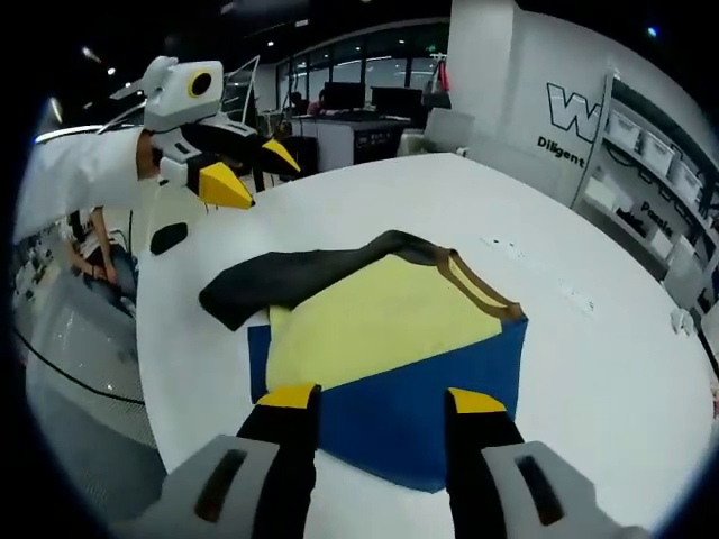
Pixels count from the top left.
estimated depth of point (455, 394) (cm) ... 9
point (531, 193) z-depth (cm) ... 68
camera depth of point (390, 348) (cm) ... 19
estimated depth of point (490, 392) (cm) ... 18
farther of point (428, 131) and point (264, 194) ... point (428, 131)
